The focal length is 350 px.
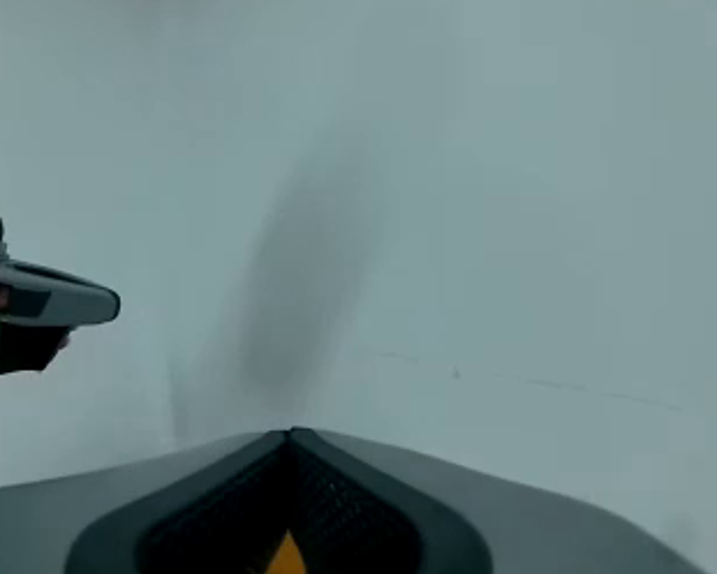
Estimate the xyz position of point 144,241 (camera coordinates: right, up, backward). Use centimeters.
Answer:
(-70.4, 14.6, -100.7)

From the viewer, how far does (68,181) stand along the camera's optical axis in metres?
0.793

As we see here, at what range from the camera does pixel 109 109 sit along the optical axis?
0.854m

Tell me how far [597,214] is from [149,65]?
131.9 cm

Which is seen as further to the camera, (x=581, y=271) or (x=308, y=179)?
(x=308, y=179)

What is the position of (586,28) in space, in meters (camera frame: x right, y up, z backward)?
(0.348, 0.363, -0.401)

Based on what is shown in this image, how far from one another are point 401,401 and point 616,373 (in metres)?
0.360

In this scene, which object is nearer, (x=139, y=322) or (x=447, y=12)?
(x=447, y=12)

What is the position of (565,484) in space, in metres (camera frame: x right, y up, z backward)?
(0.330, -0.306, -0.483)

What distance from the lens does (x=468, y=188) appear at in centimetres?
54.5

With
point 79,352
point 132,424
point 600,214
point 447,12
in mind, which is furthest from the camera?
point 132,424

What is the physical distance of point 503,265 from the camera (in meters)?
0.528

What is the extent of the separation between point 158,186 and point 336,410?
0.926 m

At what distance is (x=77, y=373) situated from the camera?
86.6 centimetres

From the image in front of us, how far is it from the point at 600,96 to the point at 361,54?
17.17 inches

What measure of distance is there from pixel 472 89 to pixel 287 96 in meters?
0.432

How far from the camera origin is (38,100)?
0.680 metres

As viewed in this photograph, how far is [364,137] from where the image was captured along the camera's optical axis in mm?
640

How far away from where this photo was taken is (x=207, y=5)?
0.868m

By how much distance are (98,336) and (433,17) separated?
1225mm

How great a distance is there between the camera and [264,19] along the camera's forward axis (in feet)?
2.447

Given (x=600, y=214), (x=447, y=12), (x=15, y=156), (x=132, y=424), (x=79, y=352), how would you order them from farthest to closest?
1. (x=132, y=424)
2. (x=79, y=352)
3. (x=15, y=156)
4. (x=447, y=12)
5. (x=600, y=214)

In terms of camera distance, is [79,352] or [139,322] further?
[139,322]
